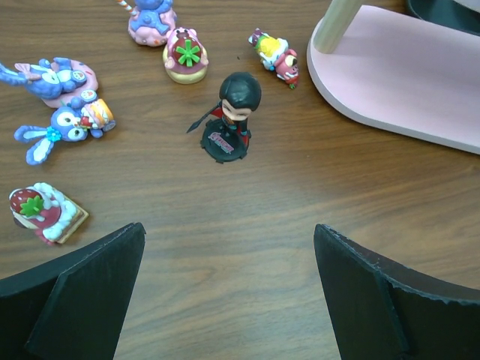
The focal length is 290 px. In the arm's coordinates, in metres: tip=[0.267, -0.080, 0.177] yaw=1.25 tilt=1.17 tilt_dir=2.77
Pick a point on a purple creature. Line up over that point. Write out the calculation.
Purple creature: at (47, 82)
Spot straight below the gripper: (216, 256)
Offset right in the image ≈ -0.172 m
Offset up in the image ≈ 0.159 m
Image right, in the arm's axes = (cos(yaw), sin(yaw)) = (cos(1.25), sin(1.25)) = (0.315, 0.949)
Image up, in the arm's axes = (-sin(yaw), cos(yaw)) = (-0.949, 0.315)
Move = offset right · image right + offset up · image up = -0.172 · (0.315, 0.949) + 0.159 · (-0.949, 0.315) = (-0.205, -0.113) m
Target = tip + move = (0.267, -0.080) + (-0.205, -0.113) = (0.062, -0.193) m
Length of the move = √((-0.205)² + (-0.113)²) = 0.234 m
Lined up before the move (within 0.02 m)? 0.234 ≥ 0.02, so no
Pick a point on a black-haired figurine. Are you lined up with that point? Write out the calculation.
Black-haired figurine: at (226, 139)
Spot straight below the gripper: (216, 256)
Offset right in the image ≈ 0.007 m
Offset up in the image ≈ 0.131 m
Image right, in the arm's axes = (cos(yaw), sin(yaw)) = (cos(1.25), sin(1.25)) = (0.315, 0.949)
Image up, in the arm's axes = (-sin(yaw), cos(yaw)) = (-0.949, 0.315)
Move = offset right · image right + offset up · image up = 0.007 · (0.315, 0.949) + 0.131 · (-0.949, 0.315) = (-0.122, 0.048) m
Target = tip + move = (0.267, -0.080) + (-0.122, 0.048) = (0.145, -0.032) m
Length of the move = √((-0.122)² + 0.048²) = 0.131 m
Lined up (within 0.02 m)? 0.131 ≥ 0.02, so no
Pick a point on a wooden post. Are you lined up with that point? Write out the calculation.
Wooden post: at (340, 13)
Spot straight below the gripper: (216, 256)
Offset right in the image ≈ 0.121 m
Offset up in the image ≈ 0.244 m
Image right, in the arm's axes = (cos(yaw), sin(yaw)) = (cos(1.25), sin(1.25)) = (0.315, 0.949)
Image up, in the arm's axes = (-sin(yaw), cos(yaw)) = (-0.949, 0.315)
Move = offset right · image right + offset up · image up = 0.121 · (0.315, 0.949) + 0.244 · (-0.949, 0.315) = (-0.193, 0.192) m
Target = tip + move = (0.267, -0.080) + (-0.193, 0.192) = (0.074, 0.112) m
Length of the move = √((-0.193)² + 0.192²) = 0.272 m
Lined up (within 0.02 m)? 0.272 ≥ 0.02, so no
